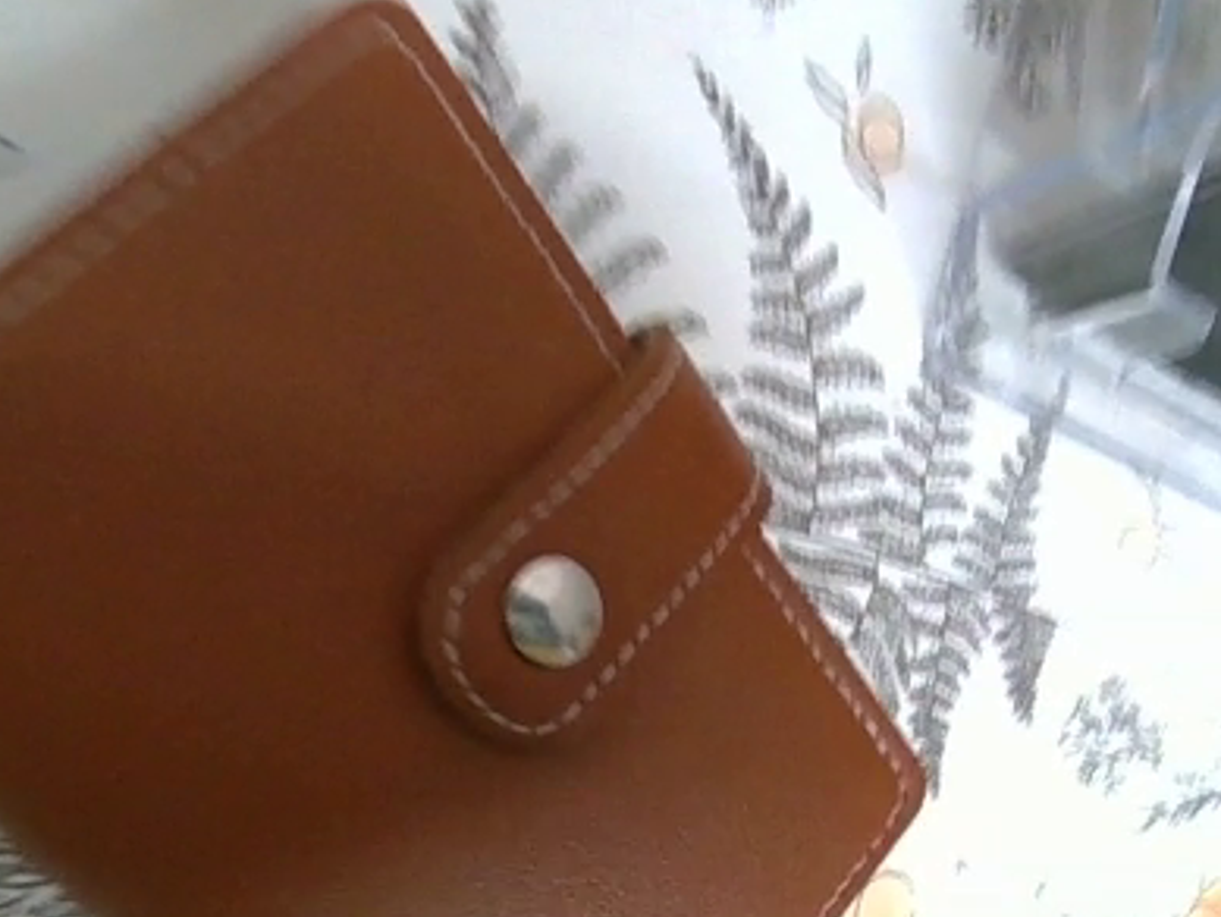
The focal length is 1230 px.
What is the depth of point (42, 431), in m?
0.095
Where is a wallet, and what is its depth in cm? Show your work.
Position in the image: (318, 582)
Edge pixels: (89, 908), (713, 400)
Apparent size = sqrt((713 - 89)^2 + (908 - 400)^2) = 805 px
Actual size ≈ 7.4 cm
Distance from the camera = focal length * actual size / apparent size = 1230 * 7.4 / 805 = 11.3 cm
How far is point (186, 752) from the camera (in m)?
0.103
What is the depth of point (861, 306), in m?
0.153
